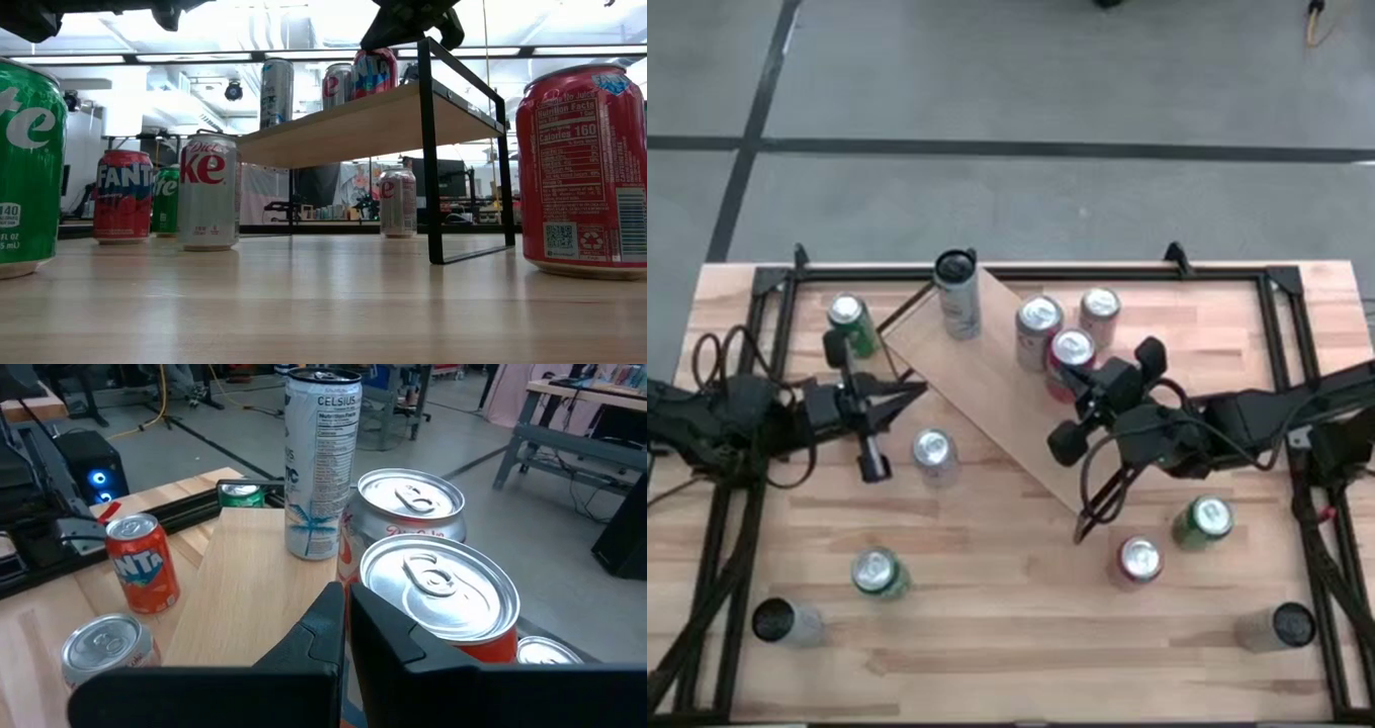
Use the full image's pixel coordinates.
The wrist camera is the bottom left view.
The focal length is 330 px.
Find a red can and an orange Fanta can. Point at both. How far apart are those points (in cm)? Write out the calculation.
Red can: at (434, 597), depth ≈ 11.9 cm
Orange Fanta can: at (142, 561), depth ≈ 37.5 cm
Offset in the image plane ≈ 24.6 cm
Depth offset = 37.5 − 11.9 = 25.6 cm
Straight-line distance = √(offset in the image plane² + depth offset²) = √(24.6² + 25.6²) = 35.5 cm
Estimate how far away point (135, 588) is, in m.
0.393
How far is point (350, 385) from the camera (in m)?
0.226
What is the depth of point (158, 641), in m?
0.392
